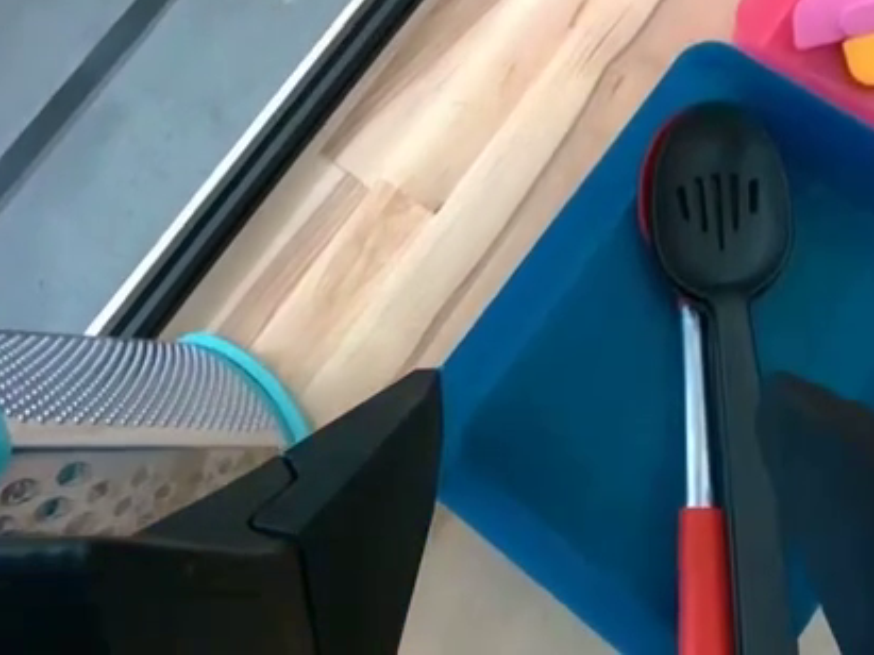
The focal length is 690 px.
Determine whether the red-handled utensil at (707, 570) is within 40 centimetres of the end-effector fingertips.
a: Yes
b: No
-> a
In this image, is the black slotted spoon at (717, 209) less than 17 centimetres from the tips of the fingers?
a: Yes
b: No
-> b
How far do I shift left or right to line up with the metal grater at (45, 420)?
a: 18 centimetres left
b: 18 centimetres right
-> a
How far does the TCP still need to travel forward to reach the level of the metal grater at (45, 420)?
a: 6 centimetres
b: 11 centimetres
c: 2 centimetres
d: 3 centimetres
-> b
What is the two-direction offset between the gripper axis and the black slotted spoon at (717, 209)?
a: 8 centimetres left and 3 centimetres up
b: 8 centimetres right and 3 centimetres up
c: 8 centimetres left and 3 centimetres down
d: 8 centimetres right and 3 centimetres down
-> d
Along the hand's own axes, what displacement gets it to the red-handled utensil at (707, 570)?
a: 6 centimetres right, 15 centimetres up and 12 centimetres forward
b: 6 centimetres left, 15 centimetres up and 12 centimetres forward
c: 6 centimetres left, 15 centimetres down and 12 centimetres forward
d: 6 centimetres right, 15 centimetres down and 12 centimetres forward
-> d
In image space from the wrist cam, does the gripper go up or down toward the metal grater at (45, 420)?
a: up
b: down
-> b
